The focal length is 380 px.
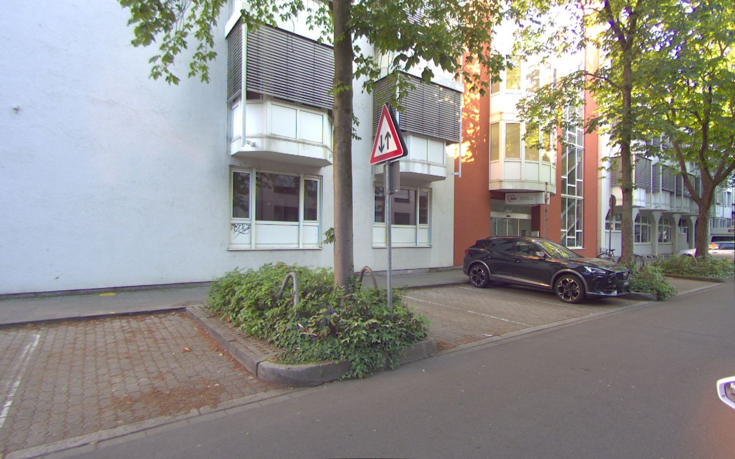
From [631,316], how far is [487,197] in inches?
481

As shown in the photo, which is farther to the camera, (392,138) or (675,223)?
(675,223)

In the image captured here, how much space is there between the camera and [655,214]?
29.0m

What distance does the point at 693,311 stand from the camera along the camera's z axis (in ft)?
25.5

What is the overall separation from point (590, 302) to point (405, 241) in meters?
6.23

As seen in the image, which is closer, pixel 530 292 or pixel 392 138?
pixel 392 138

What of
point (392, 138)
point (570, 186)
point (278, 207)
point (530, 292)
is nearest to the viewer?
point (392, 138)

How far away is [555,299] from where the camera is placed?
9.19 m

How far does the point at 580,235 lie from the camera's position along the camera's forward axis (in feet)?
73.0

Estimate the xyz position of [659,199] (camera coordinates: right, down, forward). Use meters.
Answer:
(20.03, -2.22, 26.13)

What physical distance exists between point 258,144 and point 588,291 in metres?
8.55

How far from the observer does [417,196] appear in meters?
15.9

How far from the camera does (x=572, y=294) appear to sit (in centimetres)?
907

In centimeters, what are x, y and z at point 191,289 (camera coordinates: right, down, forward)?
(-410, 127, 865)

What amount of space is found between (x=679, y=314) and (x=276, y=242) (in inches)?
372

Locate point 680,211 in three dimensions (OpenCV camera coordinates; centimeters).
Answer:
(2684, -172, 3265)

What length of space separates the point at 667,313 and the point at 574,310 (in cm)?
173

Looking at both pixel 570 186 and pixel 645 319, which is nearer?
pixel 645 319

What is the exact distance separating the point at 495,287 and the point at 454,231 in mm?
4880

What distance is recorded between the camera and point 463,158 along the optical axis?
51.6 feet

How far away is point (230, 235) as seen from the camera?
32.6ft

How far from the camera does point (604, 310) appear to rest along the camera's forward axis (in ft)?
26.4

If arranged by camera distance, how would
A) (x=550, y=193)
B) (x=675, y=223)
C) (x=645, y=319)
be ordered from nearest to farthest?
(x=645, y=319) → (x=550, y=193) → (x=675, y=223)
